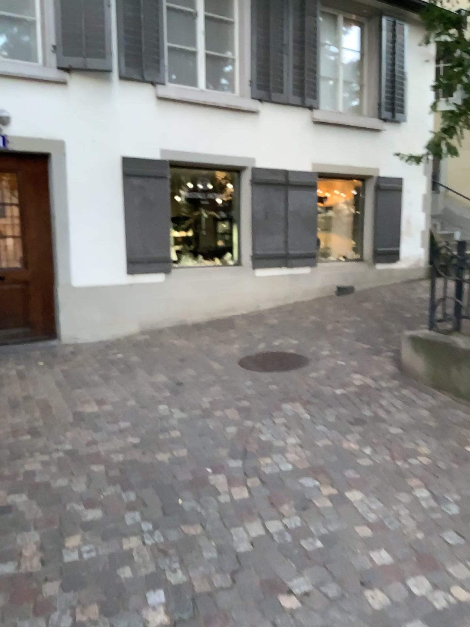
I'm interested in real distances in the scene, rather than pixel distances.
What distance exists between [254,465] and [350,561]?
3.26ft

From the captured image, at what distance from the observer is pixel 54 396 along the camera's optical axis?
4.56 m

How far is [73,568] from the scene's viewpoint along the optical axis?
7.48 ft

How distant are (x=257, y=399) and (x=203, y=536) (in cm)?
193

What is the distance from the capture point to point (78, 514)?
2.70 m

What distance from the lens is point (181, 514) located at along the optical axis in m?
2.72

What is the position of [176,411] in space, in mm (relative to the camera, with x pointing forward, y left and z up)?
(4145, 454, -823)

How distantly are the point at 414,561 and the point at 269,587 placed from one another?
69 centimetres

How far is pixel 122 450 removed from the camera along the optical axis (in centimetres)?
346

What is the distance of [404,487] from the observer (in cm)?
302

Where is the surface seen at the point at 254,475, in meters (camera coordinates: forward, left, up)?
(3.14, -0.12, -1.00)

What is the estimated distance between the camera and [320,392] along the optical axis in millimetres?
4555

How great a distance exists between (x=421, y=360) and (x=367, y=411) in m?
0.83

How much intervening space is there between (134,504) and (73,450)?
0.85 meters

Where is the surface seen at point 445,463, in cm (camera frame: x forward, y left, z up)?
(331, -133, -98)

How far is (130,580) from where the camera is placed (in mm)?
2213

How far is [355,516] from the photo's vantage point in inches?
107
